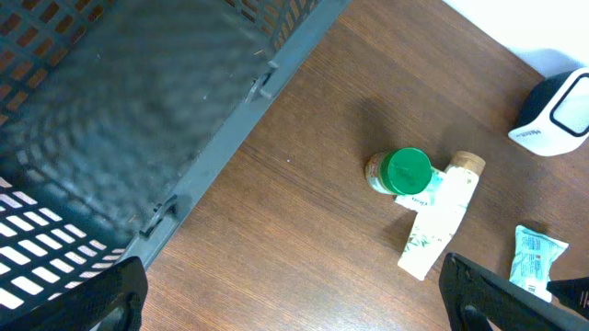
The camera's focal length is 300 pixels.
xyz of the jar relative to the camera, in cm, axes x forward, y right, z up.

40.5, 13.9, -0.7

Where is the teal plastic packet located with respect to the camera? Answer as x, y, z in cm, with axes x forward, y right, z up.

51.1, 42.0, -14.3

